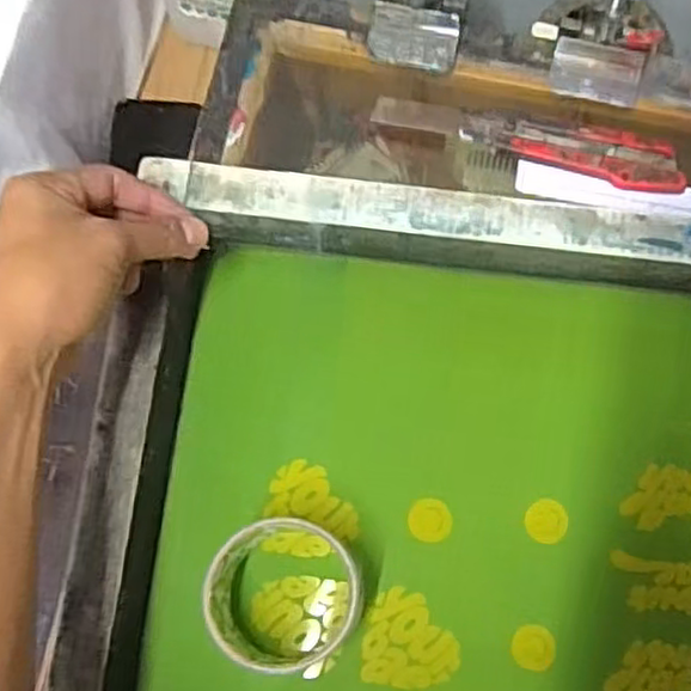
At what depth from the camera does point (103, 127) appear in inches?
27.83

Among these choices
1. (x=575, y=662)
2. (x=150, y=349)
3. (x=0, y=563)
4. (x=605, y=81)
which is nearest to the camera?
(x=0, y=563)

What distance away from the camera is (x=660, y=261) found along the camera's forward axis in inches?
17.95

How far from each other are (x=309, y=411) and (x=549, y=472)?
155 mm

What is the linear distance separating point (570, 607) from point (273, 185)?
30.9cm

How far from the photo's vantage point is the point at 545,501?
1.506 ft

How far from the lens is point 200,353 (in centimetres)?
51.2

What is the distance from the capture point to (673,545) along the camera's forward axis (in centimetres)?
44.0

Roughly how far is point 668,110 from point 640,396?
0.199 metres

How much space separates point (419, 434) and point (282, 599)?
0.130 meters

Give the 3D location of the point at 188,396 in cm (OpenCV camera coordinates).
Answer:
(-9.7, 3.4, 50.6)

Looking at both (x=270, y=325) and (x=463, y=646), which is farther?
(x=270, y=325)

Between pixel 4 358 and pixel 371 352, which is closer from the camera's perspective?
pixel 4 358

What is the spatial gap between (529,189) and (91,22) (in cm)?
37.8

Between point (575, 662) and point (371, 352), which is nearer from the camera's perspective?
point (575, 662)

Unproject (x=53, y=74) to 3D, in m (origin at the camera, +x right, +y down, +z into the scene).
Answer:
(-0.209, -0.192, 0.635)

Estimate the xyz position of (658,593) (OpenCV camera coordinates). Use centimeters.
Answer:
(18.7, 14.7, 43.2)

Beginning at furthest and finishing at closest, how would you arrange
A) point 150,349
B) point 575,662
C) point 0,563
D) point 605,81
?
point 605,81, point 150,349, point 575,662, point 0,563

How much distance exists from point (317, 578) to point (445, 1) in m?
0.385

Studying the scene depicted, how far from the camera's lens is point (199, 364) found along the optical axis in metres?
0.510

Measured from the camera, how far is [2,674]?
337 mm

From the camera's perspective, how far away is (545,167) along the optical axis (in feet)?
1.707

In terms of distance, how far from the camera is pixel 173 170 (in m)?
0.505
